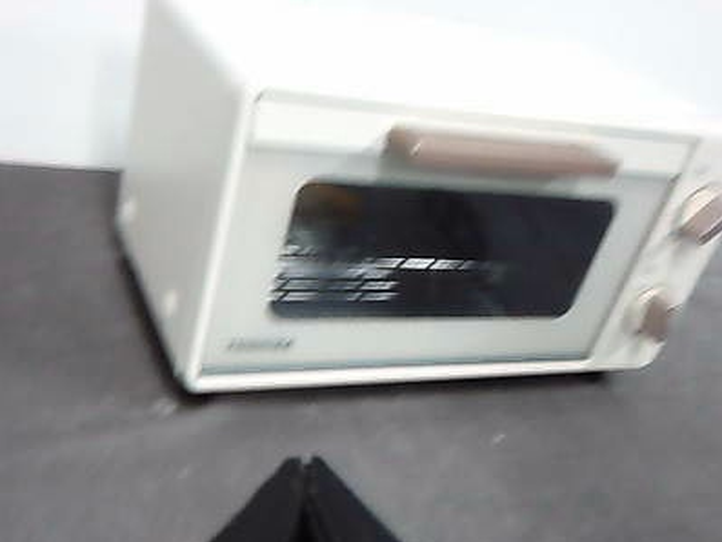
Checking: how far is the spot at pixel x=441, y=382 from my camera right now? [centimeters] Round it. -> 59cm.
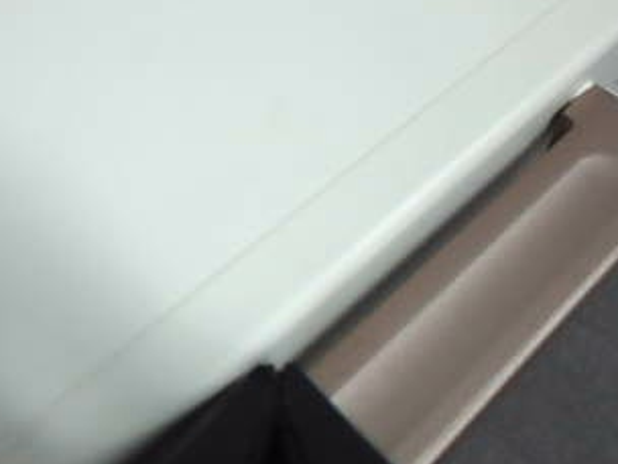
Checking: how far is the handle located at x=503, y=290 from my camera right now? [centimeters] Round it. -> 16cm.
